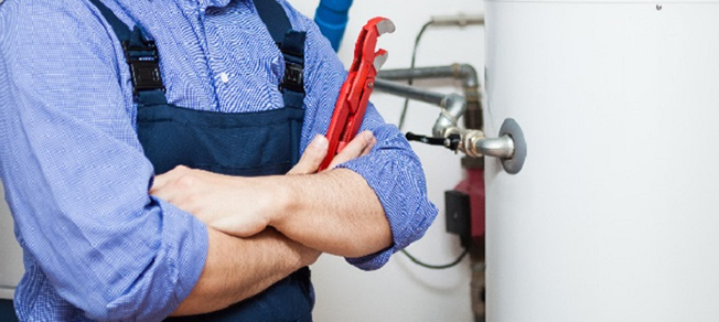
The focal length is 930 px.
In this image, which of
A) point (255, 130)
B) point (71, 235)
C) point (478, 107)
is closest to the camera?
point (71, 235)

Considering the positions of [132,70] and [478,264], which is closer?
[132,70]

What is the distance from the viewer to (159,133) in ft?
3.30

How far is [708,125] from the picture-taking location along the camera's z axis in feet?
3.76

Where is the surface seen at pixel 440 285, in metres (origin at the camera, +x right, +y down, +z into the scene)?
(0.18, 0.27, 2.04)

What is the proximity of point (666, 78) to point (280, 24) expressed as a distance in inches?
19.1

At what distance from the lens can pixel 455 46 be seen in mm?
1941

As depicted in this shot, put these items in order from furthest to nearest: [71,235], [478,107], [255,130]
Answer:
[478,107] → [255,130] → [71,235]

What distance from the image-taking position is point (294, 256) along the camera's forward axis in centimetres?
105

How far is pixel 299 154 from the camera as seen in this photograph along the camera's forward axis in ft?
3.88

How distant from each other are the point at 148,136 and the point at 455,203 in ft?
3.39

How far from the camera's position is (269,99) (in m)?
1.11

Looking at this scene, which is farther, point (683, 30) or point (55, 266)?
point (683, 30)

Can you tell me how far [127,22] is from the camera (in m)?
1.03

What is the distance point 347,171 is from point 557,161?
0.29 meters

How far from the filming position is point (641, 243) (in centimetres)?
118

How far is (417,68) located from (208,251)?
40.7 inches

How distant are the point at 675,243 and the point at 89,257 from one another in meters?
0.71

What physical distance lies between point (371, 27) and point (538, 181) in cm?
30

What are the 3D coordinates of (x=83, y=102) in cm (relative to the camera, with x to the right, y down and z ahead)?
(-28, -6, 94)

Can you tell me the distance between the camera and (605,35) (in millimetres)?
1137

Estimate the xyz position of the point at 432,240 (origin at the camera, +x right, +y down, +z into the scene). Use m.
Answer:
(0.16, 0.17, 2.01)

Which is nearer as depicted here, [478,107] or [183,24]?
[183,24]
